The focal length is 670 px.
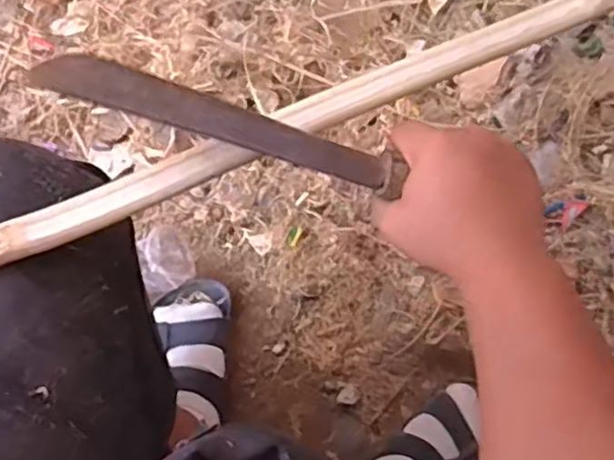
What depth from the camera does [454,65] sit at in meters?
0.446

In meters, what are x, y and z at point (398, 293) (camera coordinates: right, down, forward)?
(0.113, 0.078, 0.815)

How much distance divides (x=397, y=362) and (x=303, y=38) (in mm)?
420

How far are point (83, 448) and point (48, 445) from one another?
0.023m

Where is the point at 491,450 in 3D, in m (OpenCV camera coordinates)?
(0.096, 0.114, 0.342)

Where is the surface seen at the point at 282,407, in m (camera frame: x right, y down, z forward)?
(-0.027, 0.208, 0.778)

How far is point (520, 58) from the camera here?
33.44 inches

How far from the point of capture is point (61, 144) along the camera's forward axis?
2.875 feet

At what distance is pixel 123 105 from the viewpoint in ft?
1.261

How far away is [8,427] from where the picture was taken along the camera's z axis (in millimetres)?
390

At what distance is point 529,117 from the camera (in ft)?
2.666

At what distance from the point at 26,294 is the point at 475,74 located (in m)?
0.626

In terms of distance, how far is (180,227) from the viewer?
829mm

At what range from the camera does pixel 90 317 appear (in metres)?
0.427

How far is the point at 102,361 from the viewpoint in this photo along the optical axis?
42.8cm
